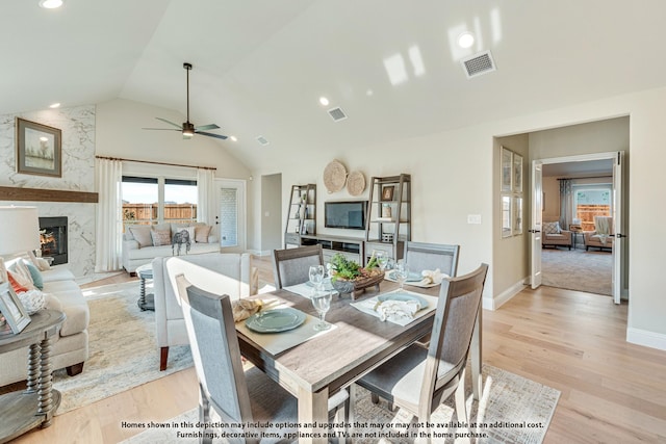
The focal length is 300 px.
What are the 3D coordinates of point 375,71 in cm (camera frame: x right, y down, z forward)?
(50, -178, 353)

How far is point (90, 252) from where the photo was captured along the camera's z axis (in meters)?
5.57

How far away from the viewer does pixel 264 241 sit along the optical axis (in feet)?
27.0

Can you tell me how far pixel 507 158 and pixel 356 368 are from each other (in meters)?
4.03

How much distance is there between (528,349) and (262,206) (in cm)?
670

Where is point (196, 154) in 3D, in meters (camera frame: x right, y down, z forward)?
(-3.27, -1.62, 7.15)

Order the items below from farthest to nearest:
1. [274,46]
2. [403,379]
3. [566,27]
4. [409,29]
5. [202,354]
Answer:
1. [274,46]
2. [409,29]
3. [566,27]
4. [403,379]
5. [202,354]

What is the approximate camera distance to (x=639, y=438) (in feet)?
5.51

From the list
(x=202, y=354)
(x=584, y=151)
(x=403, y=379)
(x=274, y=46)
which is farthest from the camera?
(x=584, y=151)

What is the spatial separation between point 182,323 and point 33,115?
491 centimetres

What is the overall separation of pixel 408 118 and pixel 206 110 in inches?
170

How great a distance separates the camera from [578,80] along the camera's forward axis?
2855 millimetres

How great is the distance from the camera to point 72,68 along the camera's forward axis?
11.7 ft

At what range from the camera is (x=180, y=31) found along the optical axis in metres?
3.51

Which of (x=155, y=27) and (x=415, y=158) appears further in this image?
(x=415, y=158)

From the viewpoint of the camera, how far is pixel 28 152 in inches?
184

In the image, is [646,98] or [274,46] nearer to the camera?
[646,98]

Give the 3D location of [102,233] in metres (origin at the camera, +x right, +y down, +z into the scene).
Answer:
(-4.44, 0.22, 5.76)

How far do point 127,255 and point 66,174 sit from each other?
1733 mm

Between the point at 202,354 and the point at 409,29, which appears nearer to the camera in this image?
the point at 202,354

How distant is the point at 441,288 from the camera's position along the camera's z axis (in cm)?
126

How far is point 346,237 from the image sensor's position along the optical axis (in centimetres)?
532

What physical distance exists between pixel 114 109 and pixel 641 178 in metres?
8.08
